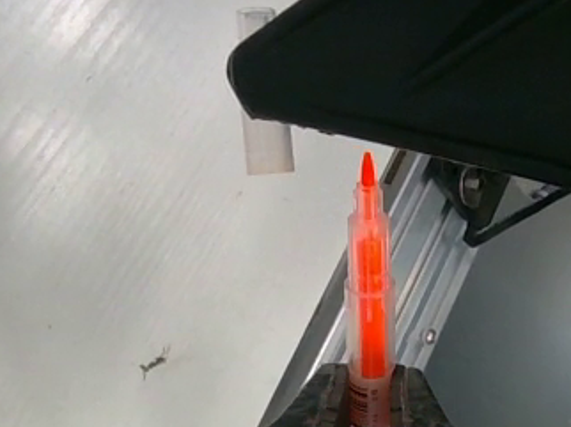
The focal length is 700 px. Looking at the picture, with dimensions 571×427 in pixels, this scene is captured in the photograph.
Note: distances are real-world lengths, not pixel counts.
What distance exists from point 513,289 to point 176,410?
29.1 cm

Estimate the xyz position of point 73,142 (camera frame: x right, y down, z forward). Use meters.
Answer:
(-0.077, -0.025, 0.277)

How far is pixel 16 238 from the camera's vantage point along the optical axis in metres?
0.264

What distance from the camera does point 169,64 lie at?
0.302 m

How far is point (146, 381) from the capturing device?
30.2cm

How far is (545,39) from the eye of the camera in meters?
0.118

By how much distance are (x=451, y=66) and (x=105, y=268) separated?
0.648ft

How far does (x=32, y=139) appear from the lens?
0.267m

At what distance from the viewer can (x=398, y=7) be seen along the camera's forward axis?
126 mm

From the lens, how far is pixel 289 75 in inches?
5.34

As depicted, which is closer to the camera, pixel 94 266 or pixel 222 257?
pixel 94 266

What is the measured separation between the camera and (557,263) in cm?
54.5

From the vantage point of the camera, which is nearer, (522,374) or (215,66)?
(215,66)

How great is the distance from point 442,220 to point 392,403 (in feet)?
1.066

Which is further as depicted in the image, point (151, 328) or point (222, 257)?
point (222, 257)

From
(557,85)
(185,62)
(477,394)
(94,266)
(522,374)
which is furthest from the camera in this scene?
(522,374)

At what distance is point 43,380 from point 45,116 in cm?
9.7

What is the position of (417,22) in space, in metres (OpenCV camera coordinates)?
(0.024, -0.034, 0.125)

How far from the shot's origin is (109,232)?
0.287 m

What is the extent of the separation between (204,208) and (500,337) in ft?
0.914

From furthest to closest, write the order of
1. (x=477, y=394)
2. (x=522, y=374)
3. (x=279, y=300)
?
(x=522, y=374), (x=477, y=394), (x=279, y=300)

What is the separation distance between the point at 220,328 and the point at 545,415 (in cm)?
35.8

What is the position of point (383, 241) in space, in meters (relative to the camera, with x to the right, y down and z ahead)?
(0.018, 0.005, 0.125)
